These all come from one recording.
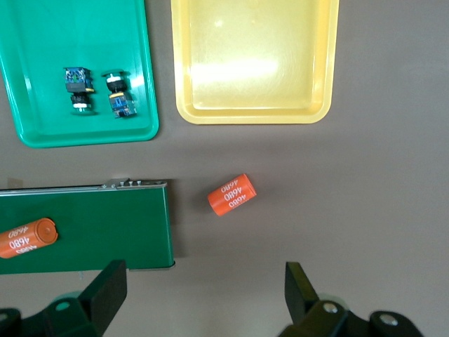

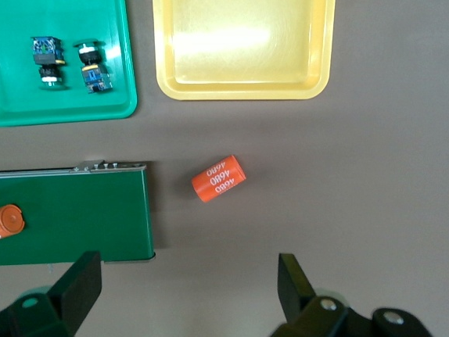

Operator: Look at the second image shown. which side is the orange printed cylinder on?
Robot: left
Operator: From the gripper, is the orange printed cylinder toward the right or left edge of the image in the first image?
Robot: left
